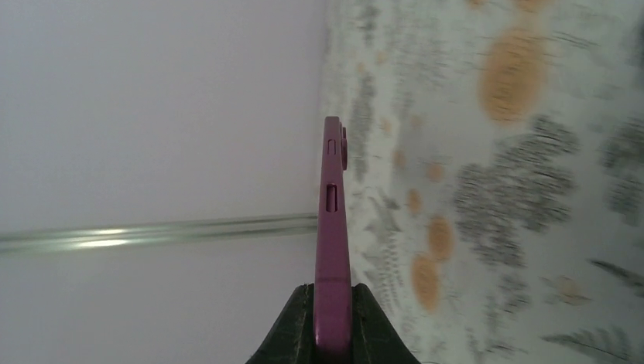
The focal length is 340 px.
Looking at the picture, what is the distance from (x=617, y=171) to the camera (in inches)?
4.13

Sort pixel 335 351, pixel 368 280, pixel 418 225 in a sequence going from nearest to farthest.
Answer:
pixel 335 351, pixel 418 225, pixel 368 280

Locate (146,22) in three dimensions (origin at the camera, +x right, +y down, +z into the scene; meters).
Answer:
(-0.234, -0.213, 0.444)

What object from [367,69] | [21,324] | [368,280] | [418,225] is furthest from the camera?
[21,324]

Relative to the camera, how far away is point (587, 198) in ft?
0.376

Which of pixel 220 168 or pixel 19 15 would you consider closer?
pixel 19 15

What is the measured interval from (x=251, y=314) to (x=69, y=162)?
14.70 inches

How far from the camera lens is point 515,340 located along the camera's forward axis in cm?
15.1

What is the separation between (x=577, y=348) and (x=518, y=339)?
0.098ft

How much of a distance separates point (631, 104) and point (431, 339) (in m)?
0.183

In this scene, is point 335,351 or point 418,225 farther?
point 418,225

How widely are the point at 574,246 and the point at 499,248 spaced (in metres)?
0.039

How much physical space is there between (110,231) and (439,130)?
2.000 feet

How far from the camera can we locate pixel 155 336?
45.7 centimetres

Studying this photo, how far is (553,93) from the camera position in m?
0.126

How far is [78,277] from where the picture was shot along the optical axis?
20.78 inches

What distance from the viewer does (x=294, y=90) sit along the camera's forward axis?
1.756ft

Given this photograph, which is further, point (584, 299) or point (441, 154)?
point (441, 154)

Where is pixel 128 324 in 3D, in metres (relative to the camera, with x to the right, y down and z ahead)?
(-0.273, 0.200, 0.470)

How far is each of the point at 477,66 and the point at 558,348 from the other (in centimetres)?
13.1

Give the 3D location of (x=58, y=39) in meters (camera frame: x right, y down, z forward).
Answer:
(-0.343, -0.187, 0.435)

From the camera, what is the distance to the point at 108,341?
0.447m

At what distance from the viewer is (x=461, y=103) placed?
0.183m
